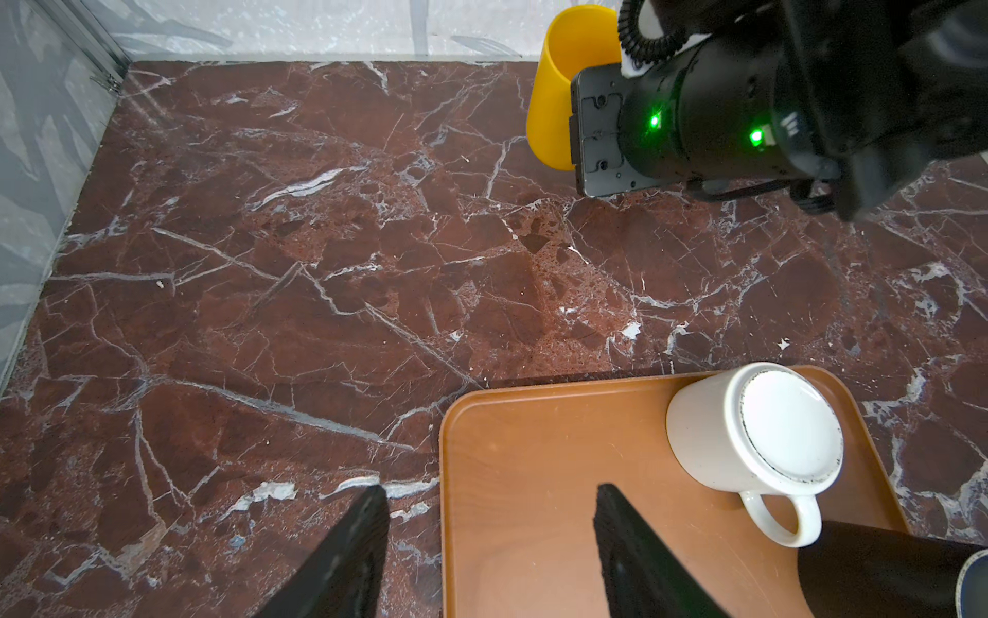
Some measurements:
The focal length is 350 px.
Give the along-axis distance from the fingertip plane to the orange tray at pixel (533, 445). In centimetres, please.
15.4
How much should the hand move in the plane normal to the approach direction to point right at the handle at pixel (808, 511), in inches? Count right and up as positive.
[8.3, -5.0]
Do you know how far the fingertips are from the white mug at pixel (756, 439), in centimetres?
22.6
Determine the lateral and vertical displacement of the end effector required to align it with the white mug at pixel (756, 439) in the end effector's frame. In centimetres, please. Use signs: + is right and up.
[17.9, -8.9]
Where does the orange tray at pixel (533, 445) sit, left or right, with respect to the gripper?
right
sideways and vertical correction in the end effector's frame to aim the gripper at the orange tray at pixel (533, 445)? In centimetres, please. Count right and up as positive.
[3.8, -14.3]
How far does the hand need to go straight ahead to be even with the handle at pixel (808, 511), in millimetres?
84
